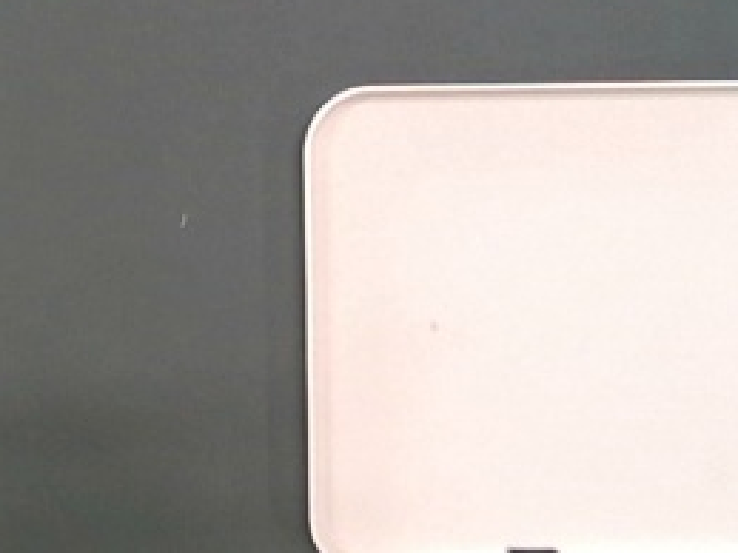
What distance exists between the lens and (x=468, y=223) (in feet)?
1.930

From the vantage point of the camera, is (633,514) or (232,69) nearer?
(232,69)

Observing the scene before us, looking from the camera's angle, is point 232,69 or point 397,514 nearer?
point 232,69

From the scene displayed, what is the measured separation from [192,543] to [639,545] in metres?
0.244

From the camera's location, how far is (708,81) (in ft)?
1.934

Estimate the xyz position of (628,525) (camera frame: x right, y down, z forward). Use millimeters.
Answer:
(138, 134, 628)

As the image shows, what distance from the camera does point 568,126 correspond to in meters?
0.586

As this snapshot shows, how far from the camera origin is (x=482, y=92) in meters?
0.576

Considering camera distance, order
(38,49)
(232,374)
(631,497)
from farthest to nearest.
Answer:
(631,497), (232,374), (38,49)

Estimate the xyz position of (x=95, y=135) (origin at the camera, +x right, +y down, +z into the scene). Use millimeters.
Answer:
(-143, -74, 557)

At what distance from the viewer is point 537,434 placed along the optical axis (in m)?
0.613

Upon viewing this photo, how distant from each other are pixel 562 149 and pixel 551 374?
4.75 inches

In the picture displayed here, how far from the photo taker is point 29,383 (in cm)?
57.6

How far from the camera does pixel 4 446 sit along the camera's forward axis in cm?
58.0

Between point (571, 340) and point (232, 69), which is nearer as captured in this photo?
point (232, 69)

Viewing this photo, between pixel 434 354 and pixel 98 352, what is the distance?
0.179 meters

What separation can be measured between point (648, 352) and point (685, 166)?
101mm

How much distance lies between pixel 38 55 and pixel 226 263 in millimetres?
146

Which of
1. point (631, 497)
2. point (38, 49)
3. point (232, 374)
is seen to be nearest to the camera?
point (38, 49)

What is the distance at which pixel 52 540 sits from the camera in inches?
23.31

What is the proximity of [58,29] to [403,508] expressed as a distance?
315 millimetres

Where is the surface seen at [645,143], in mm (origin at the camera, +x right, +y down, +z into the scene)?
(143, -71, 592)

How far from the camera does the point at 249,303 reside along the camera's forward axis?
58.2cm
